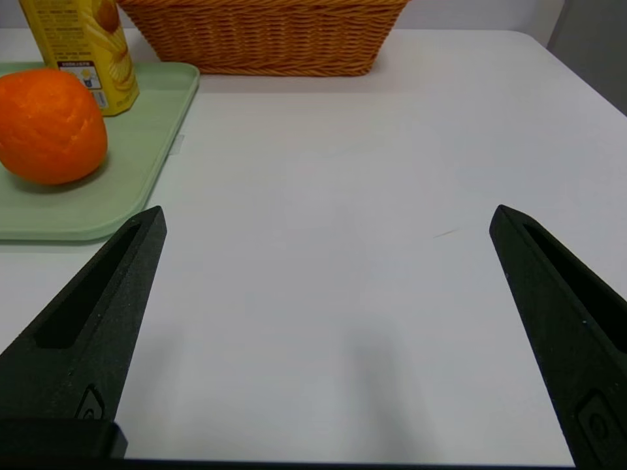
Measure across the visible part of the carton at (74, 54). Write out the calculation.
Real span ≈ 6.7 cm
Endpoints: (45, 63), (126, 41)
Apparent span = √((126 − 45)² + (63 − 41)²) = 84 px
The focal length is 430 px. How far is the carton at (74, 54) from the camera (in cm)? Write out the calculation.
Depth = focal length × real span ÷ apparent span = 430 × 6.7 ÷ 84 = 34.3 cm
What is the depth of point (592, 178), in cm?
30.5
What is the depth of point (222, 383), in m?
0.192
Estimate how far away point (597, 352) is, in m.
0.073
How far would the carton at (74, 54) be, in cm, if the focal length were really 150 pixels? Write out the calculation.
Depth = focal length × real span ÷ apparent span = 150 × 6.7 ÷ 84 = 12.0 cm
